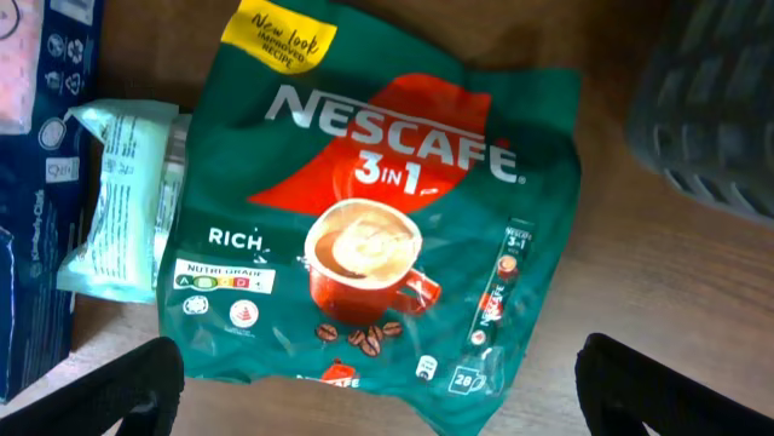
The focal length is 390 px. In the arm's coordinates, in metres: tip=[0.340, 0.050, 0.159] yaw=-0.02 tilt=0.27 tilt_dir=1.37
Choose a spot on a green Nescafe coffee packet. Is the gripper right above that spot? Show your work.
Green Nescafe coffee packet: pixel (377, 205)
Where the gripper would land: (375, 246)
Error right in the picture ~ 0.001 m
Error up in the picture ~ 0.022 m
Picture right, in the arm's axes = (cos(yaw), sin(yaw)) = (cos(-0.02), sin(-0.02)) = (1.000, -0.020)
Picture up, in the arm's axes = (-sin(yaw), cos(yaw)) = (0.020, 1.000)
Move = error right * picture right + error up * picture up = 0.001 * (1.000, -0.020) + 0.022 * (0.020, 1.000) = (0.001, 0.022) m
Goal = tip + move = (0.340, 0.050) + (0.001, 0.022) = (0.341, 0.072) m
Length of the move = sqrt(0.001**2 + 0.022**2) = 0.022 m
Lined up (within 0.02 m)? 0.022 >= 0.02, so no
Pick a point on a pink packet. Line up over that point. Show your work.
Pink packet: pixel (30, 26)
Where the gripper would land: (375, 246)
Error right in the picture ~ -0.162 m
Error up in the picture ~ 0.104 m
Picture right, in the arm's axes = (cos(yaw), sin(yaw)) = (cos(-0.02), sin(-0.02)) = (1.000, -0.020)
Picture up, in the arm's axes = (-sin(yaw), cos(yaw)) = (0.020, 1.000)
Move = error right * picture right + error up * picture up = -0.162 * (1.000, -0.020) + 0.104 * (0.020, 1.000) = (-0.160, 0.107) m
Goal = tip + move = (0.340, 0.050) + (-0.160, 0.107) = (0.180, 0.157) m
Length of the move = sqrt((-0.160)**2 + 0.107**2) = 0.192 m
Lined up already (within 0.02 m)? 0.192 >= 0.02, so no
